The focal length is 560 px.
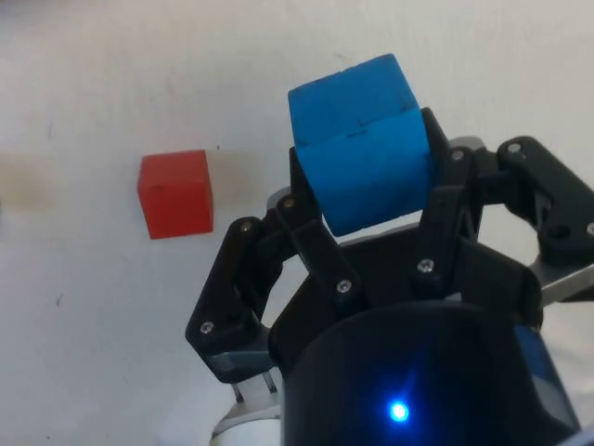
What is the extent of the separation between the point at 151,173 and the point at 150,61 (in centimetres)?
8.0

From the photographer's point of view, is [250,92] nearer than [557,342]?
Yes

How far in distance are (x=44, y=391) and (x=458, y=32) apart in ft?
1.729

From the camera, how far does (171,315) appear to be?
1.822 ft

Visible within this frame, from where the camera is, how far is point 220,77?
421mm

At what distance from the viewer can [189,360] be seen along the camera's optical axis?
1.960 feet

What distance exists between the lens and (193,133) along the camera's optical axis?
44.5cm

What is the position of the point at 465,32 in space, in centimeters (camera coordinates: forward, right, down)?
(42.6, 12.5, -15.0)

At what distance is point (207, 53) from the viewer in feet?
1.344

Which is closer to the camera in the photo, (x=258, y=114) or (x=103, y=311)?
(x=258, y=114)

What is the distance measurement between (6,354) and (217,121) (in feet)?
1.071

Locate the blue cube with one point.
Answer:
(362,141)

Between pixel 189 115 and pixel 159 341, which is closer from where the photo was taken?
pixel 189 115

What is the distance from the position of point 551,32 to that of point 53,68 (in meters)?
0.369

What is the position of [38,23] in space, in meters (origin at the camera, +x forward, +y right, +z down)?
(0.384, -0.176, -0.141)

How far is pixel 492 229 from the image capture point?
1.774 feet

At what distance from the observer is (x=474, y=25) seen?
424mm

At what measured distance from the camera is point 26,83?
406 mm
